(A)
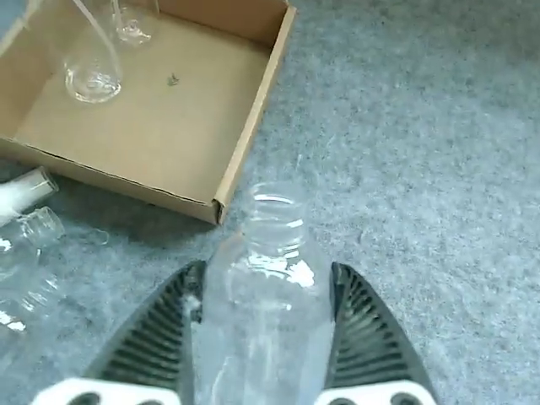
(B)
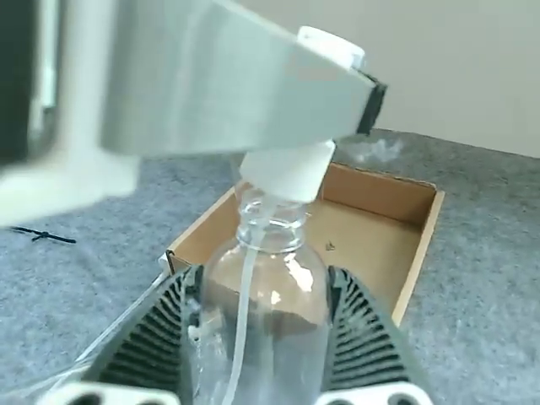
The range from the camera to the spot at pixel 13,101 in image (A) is 0.234 metres.
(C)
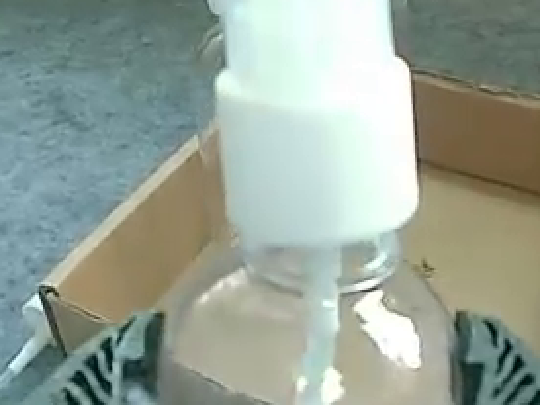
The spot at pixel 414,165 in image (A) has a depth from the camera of 0.273 metres.
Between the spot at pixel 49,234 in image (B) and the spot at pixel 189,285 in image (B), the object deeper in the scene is the spot at pixel 49,234 in image (B).
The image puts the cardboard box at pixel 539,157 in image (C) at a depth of 0.322 metres.
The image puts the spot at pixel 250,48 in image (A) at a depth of 0.290 metres.
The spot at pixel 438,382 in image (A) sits 0.221 metres from the camera.
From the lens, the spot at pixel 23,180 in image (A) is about 0.218 metres away.
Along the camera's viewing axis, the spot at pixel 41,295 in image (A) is 0.211 metres out.
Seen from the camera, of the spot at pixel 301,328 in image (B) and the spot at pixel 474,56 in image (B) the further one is the spot at pixel 474,56 in image (B).
